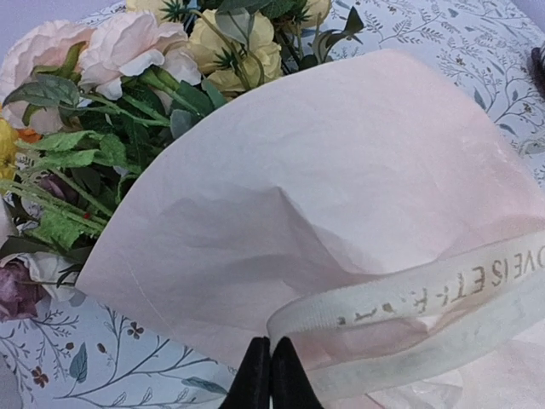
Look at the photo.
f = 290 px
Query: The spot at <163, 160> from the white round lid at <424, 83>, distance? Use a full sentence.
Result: I can't find the white round lid in this picture.
